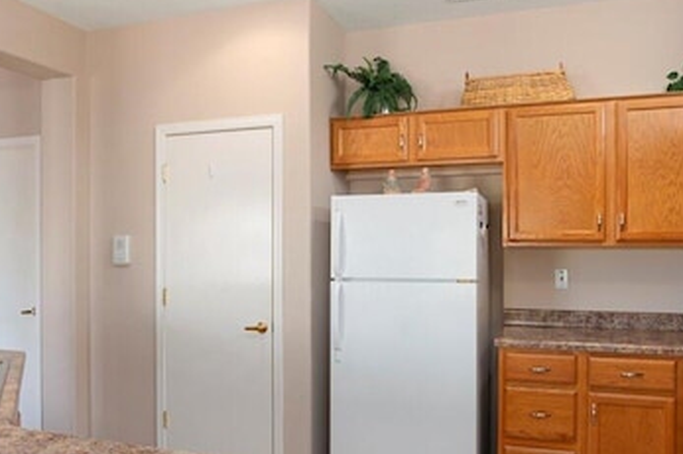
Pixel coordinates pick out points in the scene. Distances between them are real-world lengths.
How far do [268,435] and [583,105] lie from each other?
235cm

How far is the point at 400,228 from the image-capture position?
3136 mm

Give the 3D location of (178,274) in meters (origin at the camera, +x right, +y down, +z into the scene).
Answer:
(-0.94, 0.27, 3.61)

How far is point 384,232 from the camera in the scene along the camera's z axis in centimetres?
316

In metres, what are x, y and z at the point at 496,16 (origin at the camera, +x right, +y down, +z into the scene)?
(0.87, -1.18, 3.68)

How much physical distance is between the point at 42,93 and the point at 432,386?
9.48 ft

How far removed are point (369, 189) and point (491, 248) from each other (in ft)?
2.60

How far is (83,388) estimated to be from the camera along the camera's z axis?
3752mm

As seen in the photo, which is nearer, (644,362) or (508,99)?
(644,362)

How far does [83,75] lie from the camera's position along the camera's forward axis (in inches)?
152

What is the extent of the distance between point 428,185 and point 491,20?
1.09 metres

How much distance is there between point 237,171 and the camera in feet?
11.5

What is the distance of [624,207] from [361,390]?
157cm

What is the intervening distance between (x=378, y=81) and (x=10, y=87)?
2.41m

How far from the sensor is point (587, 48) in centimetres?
354

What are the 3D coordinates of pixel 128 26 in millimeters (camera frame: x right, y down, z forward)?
(-1268, -1190, 3778)

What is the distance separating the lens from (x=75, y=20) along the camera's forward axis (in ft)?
12.1

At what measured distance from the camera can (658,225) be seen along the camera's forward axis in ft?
10.1

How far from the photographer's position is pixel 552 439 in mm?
2973

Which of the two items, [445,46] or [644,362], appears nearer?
[644,362]

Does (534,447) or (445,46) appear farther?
(445,46)
